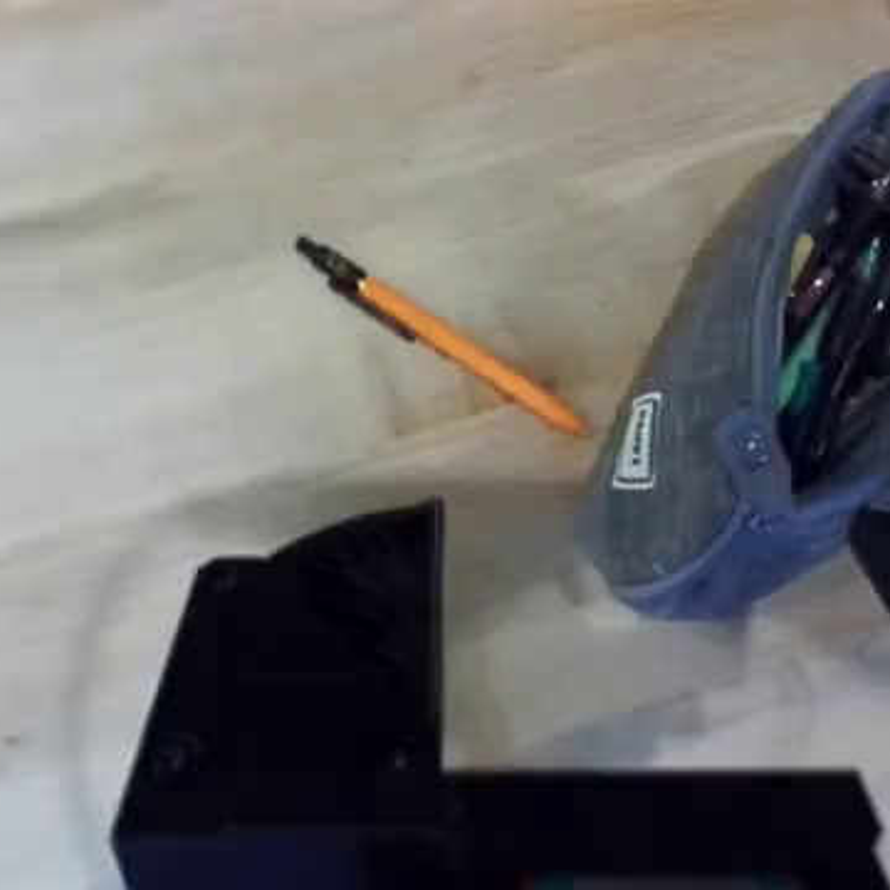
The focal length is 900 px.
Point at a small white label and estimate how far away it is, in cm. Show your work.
Position in the image: (639, 441)
Edge pixels: (632, 487), (640, 396)
Span in pixels = sqrt((640 - 632)^2 + (487 - 396)^2) = 91 px
True span: about 3.7 cm
Depth = focal length * true span / span in pixels = 900 * 3.7 / 91 = 36.6 cm
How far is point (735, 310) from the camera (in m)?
0.31
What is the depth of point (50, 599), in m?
0.36
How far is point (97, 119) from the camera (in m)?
0.39
